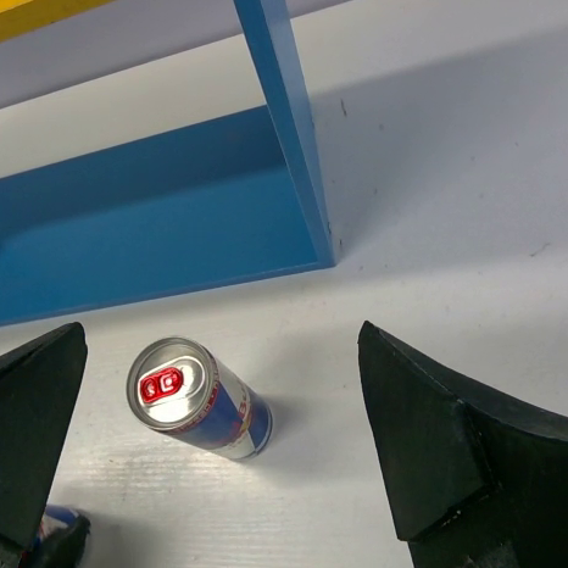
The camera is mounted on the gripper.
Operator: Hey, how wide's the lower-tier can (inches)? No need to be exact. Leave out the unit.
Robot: 2
